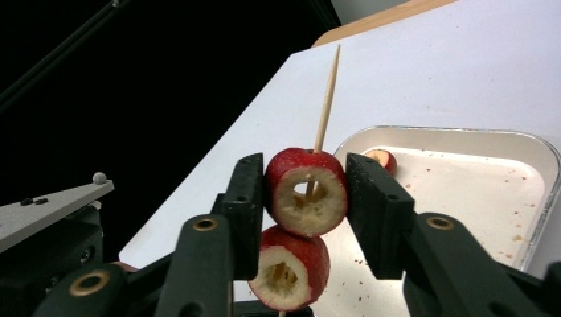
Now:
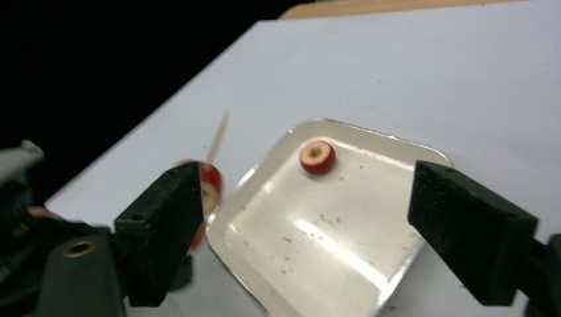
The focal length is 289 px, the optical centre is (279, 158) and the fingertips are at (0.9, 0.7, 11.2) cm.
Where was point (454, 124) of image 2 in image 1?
[536, 103]
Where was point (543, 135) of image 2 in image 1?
out of view
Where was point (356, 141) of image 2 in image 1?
[418, 143]
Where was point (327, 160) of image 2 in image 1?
[388, 168]
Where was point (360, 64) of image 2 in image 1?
[404, 66]
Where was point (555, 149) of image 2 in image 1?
out of view
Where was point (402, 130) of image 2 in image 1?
[472, 121]
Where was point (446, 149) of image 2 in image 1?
[533, 131]
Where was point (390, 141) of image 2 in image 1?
[460, 135]
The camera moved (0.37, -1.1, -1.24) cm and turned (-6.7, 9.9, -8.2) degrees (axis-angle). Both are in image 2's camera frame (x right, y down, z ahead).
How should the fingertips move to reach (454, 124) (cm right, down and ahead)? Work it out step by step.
Same point in image 1: (536, 103)
Lens distortion: small
Without the rotation = (536, 103) rotated by (6.7, -9.9, 8.2) degrees = (469, 107)
Parallax in y = 107 - 124 = -17 px
Pixels from centre = 107 - 158 = -51 px
Depth = (focal length · move down - pixels from centre · move ahead) / parallax = (289 · (-1.1) - (-51) · (-1.24)) / (-17) = (-317.9 - 63.24) / (-17) = -381.14 / (-17) = 22.4 cm
Right of the camera = (x - centre x) · depth / focal length = (454 - 279) · 22.4 / 289 = 13.6 cm
Down from the camera = (y - centre y) · depth / focal length = (124 - 158) · 22.4 / 289 = -2.6 cm
From the fingertips = (right, down, depth) - fingertips = (13.6, -2.6, 22.4) - (0.9, 0.7, 11.2) = (12.7, -3.3, 11.2) cm
If I closed now, would that point be between the fingertips? no
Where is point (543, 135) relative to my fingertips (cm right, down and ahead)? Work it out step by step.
Same point in image 1: out of view, so can't triangulate
Depth by eye ≈ 18.6 cm
Right of the camera = (x - centre x) · depth / focal length = (543 - 279) · 18.6 / 289 = 17.0 cm
Down from the camera = (y - centre y) · depth / focal length = (135 - 158) · 18.6 / 289 = -1.5 cm
From the fingertips = (right, down, depth) - fingertips = (17.0, -1.5, 18.6) - (0.9, 0.7, 11.2) = (16.1, -2.2, 7.4) cm
If I closed now, would that point be between the fingertips? no
